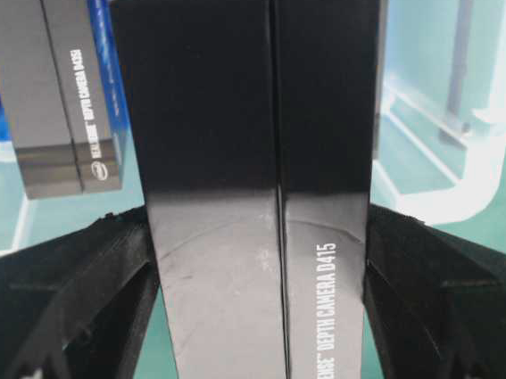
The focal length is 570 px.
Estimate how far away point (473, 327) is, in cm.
8.7
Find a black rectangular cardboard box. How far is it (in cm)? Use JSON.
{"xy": [193, 37], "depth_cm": 11.0}
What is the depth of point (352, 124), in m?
0.121
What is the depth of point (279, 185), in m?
0.128
